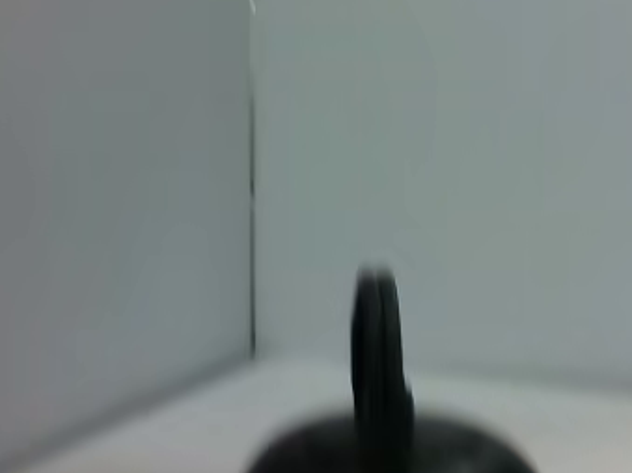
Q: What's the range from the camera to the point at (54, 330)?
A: ~72.1 cm
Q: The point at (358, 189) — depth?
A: ~92.9 cm
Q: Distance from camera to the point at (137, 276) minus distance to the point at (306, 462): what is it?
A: ~35.0 cm
